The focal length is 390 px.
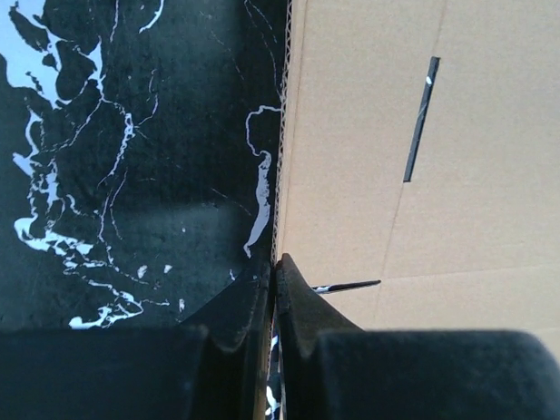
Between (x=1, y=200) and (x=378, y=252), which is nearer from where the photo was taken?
(x=1, y=200)

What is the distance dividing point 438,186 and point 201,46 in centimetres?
13.4

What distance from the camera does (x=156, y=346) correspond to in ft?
0.107

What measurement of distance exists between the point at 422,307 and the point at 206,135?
0.170m

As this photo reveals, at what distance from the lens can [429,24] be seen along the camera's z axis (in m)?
0.163

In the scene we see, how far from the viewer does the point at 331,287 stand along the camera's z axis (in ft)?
0.715

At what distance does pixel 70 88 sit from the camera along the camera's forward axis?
5.62 inches

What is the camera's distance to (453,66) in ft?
0.571

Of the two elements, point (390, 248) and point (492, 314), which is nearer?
point (390, 248)

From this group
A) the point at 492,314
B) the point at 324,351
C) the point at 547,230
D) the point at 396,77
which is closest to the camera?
the point at 324,351

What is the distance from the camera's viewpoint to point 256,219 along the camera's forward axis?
0.613 feet

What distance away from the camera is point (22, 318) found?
0.182 meters

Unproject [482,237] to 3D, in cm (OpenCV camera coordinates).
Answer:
(11.8, 1.6, 22.7)

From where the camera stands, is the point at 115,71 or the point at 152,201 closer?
the point at 115,71

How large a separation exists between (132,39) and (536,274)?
10.62 inches

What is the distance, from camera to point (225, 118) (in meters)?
0.161

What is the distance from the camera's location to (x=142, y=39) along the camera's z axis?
0.141 m

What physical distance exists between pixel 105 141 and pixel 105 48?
0.035m

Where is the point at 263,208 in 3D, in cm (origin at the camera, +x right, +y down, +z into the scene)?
(-0.8, -0.1, 18.5)

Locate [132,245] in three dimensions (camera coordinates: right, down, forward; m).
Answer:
(-0.067, 0.016, 0.178)

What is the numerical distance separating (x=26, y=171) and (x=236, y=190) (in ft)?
0.276

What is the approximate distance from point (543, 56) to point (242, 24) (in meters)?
0.142

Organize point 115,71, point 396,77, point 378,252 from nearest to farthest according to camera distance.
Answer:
1. point 115,71
2. point 396,77
3. point 378,252
